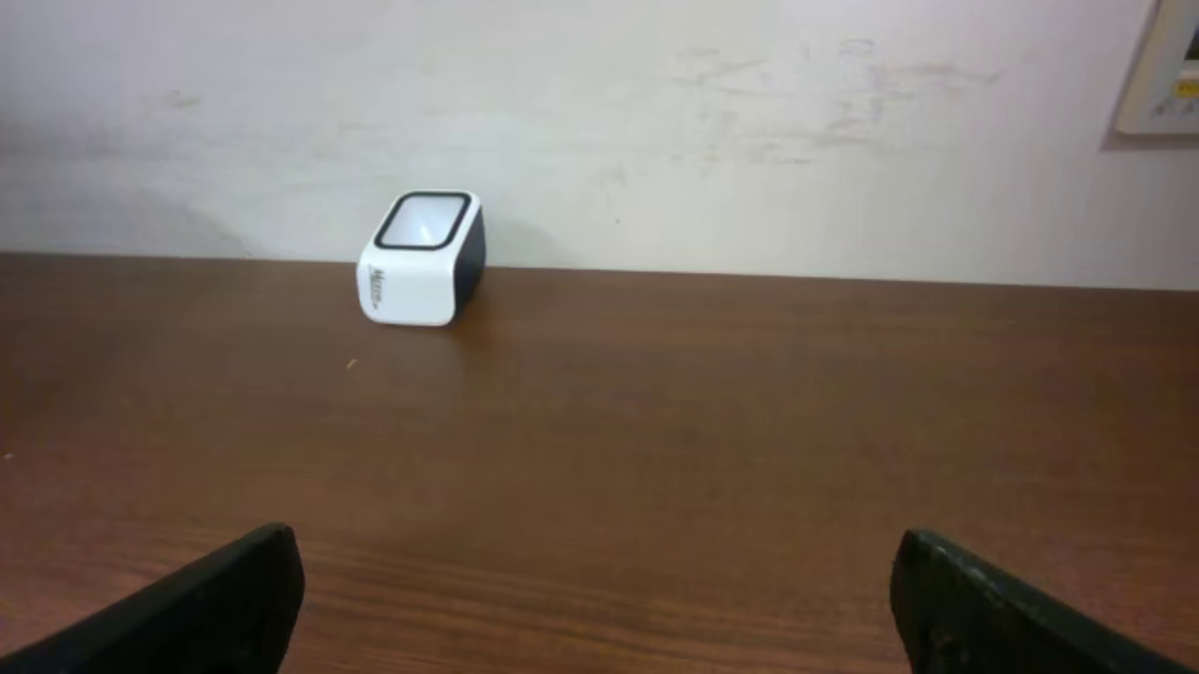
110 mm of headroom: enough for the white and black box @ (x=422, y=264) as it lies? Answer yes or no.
yes
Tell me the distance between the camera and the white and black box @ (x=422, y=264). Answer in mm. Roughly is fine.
520 mm
